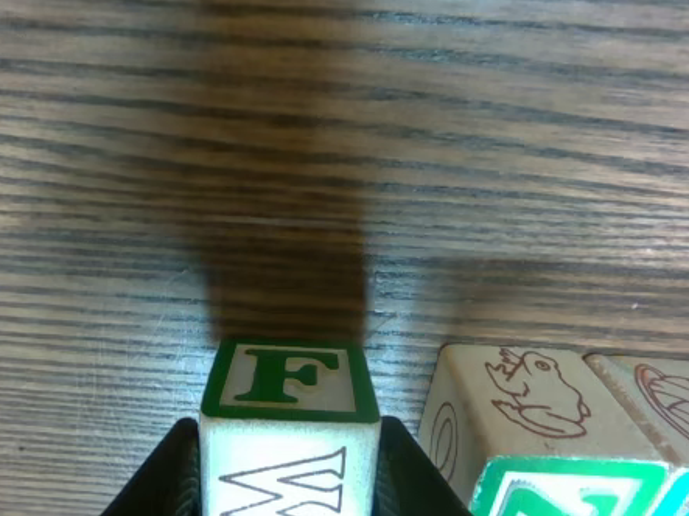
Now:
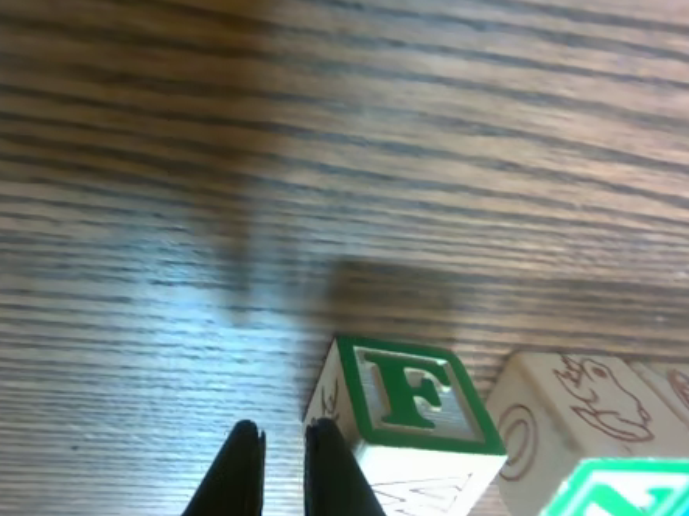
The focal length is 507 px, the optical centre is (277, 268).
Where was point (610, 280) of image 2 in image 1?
[561, 260]
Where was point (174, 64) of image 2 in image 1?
[49, 47]
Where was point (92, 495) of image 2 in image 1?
[47, 500]
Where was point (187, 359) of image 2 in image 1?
[115, 354]
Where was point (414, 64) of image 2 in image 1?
[286, 28]
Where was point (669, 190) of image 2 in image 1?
[609, 151]
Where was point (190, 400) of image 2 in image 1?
[125, 399]
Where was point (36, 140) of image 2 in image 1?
out of view
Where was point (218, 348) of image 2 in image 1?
[144, 342]
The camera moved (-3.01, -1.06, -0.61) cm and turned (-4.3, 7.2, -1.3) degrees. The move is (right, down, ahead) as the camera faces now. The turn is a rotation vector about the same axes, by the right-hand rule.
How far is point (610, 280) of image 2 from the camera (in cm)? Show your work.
Same point in image 1: (561, 260)
Lens distortion: small
Without the rotation = (561, 260) rotated by (4.3, -7.2, 1.3) degrees = (484, 229)
Disparity in x = 484 - 610 = -126 px
Pixels from centre = 484 - 277 = 207 px
Depth = (focal length · move right - pixels from centre · move ahead) / disparity = (507 · (-3.01) - 207 · (-0.61)) / (-126) = (-1526.07 - (-126.27)) / (-126) = -1399.8 / (-126) = 11.1 cm
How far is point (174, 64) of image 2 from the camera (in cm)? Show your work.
Same point in image 1: (49, 47)
Lens distortion: small
Without the rotation = (49, 47) rotated by (4.3, -7.2, 1.3) degrees = (-37, -24)
Disparity in x = -37 - 174 = -211 px
Pixels from centre = -37 - 277 = -314 px
Depth = (focal length · move right - pixels from centre · move ahead) / disparity = (507 · (-3.01) - (-314) · (-0.61)) / (-211) = (-1526.07 - 191.54) / (-211) = -1717.61 / (-211) = 8.1 cm
